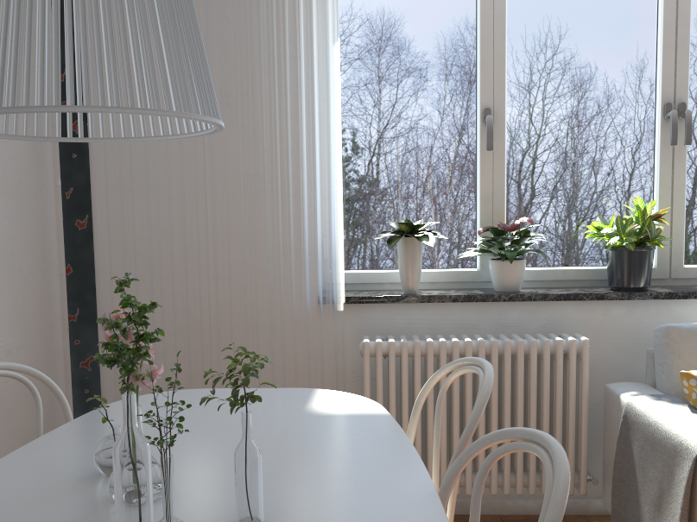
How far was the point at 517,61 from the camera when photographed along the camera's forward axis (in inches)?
132

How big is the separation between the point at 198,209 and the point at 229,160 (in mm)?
235

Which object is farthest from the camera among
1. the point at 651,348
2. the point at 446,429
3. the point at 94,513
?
the point at 446,429

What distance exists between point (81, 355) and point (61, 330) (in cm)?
14

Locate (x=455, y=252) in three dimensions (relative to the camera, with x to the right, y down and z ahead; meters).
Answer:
(0.47, -0.04, 3.42)

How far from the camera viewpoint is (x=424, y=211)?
3411mm

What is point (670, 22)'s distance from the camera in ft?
10.9

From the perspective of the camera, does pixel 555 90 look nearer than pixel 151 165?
No

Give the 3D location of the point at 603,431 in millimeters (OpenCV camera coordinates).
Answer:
(1056, 710, 3201)

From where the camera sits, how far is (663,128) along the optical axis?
131 inches

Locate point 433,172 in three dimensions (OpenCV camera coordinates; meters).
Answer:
(0.37, -0.39, 3.40)

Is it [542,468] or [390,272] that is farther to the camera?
[390,272]

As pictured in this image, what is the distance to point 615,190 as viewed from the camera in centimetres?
339

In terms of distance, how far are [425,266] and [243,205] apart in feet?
2.87

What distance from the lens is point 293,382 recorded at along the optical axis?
3.15 meters

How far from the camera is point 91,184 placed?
3.11 m

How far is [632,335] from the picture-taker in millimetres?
3176

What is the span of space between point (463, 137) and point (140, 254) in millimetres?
1472

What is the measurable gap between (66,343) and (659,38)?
2831mm

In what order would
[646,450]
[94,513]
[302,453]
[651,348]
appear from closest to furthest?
[94,513], [302,453], [646,450], [651,348]

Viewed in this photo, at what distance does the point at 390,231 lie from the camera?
10.5 ft

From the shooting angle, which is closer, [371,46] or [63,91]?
[63,91]

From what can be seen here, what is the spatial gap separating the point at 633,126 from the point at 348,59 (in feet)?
4.14
